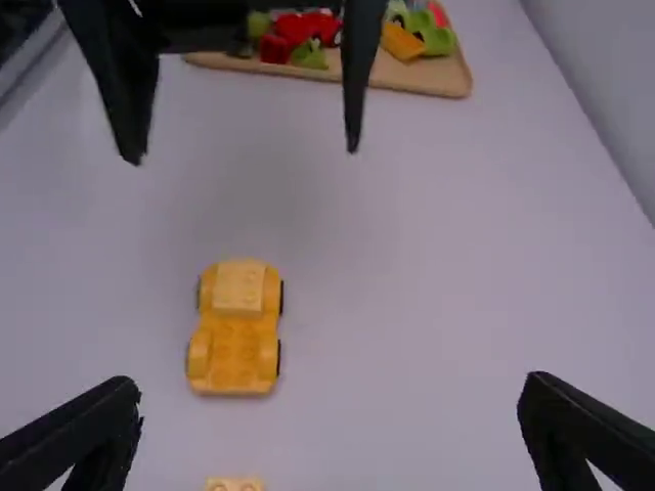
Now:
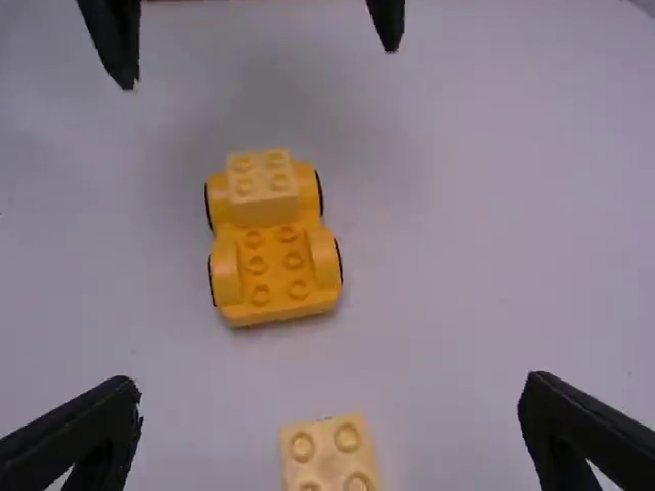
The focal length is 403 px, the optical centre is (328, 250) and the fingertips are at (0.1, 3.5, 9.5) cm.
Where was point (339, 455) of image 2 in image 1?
out of view
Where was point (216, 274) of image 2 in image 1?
[191, 353]
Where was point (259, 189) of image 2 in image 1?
[233, 299]
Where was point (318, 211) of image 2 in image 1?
[277, 315]
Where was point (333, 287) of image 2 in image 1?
[269, 380]
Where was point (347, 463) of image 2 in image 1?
out of view
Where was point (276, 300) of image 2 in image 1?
[229, 382]
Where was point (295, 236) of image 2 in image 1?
[253, 335]
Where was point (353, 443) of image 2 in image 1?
out of view
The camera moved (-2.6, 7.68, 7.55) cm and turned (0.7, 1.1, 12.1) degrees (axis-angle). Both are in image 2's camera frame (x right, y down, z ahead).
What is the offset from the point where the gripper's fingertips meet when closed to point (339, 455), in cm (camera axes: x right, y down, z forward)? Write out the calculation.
Match in image 1: out of view, so can't triangulate
Depth by eye ~ 13.7 cm
Right of the camera = (x - centre x) * depth / focal length = (339 - 328) * 13.7 / 403 = 0.4 cm
Down from the camera = (y - centre y) * depth / focal length = (455 - 250) * 13.7 / 403 = 7.0 cm
Offset = (right, down, depth) - fingertips = (0.4, 7.0, 13.7) - (0.1, 3.5, 9.5) = (0.3, 3.5, 4.2) cm
If I closed now, would that point be between the fingertips? no
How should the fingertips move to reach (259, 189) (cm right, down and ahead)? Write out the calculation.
Match in image 1: (233, 299)
Lens distortion: small
Corrected for the turn = (233, 299) rotated by (-0.7, -1.1, -12.1) degrees = (238, 324)
Disparity in y = 324 - 189 = 135 px
Pixels from centre = 324 - 250 = 74 px
Depth = (focal length * move down - pixels from centre * move ahead) / disparity = (403 * 7.68 - 74 * 7.55) / 135 = (3095.04 - 558.7) / 135 = 2536.34 / 135 = 18.8 cm
Right of the camera = (x - centre x) * depth / focal length = (259 - 328) * 18.8 / 403 = -3.2 cm
Down from the camera = (y - centre y) * depth / focal length = (189 - 250) * 18.8 / 403 = -2.8 cm
Offset = (right, down, depth) - fingertips = (-3.2, -2.8, 18.8) - (0.1, 3.5, 9.5) = (-3.3, -6.3, 9.3) cm
If I closed now, would that point be between the fingertips? no
